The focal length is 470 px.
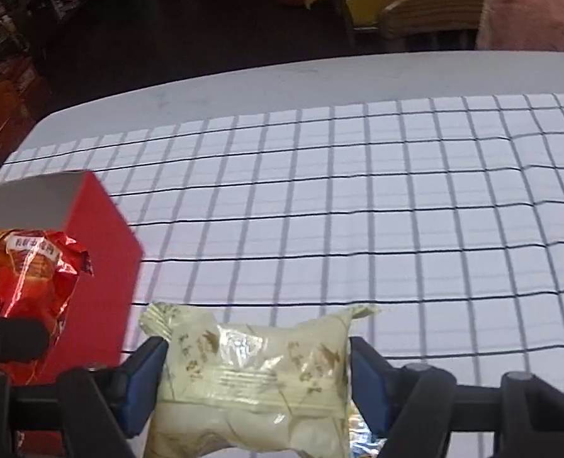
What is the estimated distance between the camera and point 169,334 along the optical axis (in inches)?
5.17

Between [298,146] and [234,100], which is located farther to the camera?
[234,100]

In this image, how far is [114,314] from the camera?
361 millimetres

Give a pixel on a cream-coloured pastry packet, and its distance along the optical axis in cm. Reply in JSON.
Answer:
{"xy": [262, 382], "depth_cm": 12.2}

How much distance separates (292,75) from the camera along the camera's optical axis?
1.896ft

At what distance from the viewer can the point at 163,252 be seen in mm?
418

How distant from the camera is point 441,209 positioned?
1.274 ft

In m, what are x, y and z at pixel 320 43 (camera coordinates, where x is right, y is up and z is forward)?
(0.185, 0.872, 2.083)

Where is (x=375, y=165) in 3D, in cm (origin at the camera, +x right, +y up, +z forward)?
(8.9, 6.0, 43.8)

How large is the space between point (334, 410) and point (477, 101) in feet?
1.479

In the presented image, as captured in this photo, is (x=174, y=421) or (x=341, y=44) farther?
(x=341, y=44)

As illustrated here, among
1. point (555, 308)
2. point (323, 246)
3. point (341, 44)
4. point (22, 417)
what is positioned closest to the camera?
point (22, 417)

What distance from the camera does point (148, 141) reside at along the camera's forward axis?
544 millimetres

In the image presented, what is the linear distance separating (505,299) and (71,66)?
291.2 cm

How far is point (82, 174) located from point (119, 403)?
292 millimetres

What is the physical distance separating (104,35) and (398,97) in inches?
114.39

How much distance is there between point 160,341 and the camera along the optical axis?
12.7 cm

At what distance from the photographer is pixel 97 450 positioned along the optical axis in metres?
0.061
